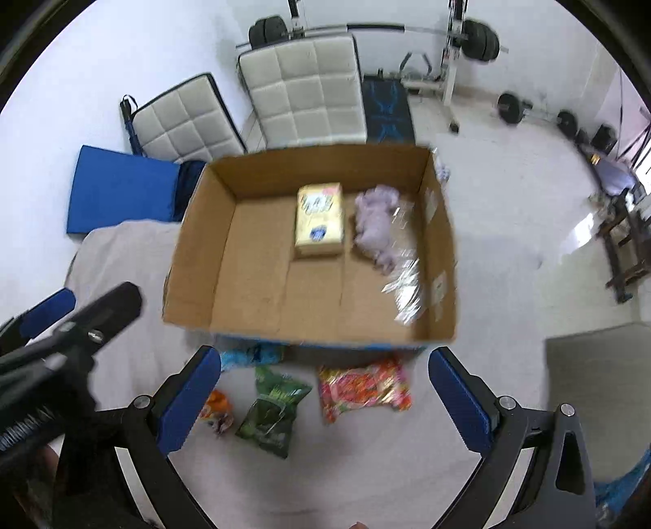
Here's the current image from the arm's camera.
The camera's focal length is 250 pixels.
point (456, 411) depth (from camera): 7.6 cm.
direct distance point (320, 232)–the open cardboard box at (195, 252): 18.1 cm.
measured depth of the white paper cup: Can't see any white paper cup.
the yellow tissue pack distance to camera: 33.4 cm.
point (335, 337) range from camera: 32.6 cm.
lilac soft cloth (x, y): (376, 226)
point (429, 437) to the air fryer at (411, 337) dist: Not in frame.
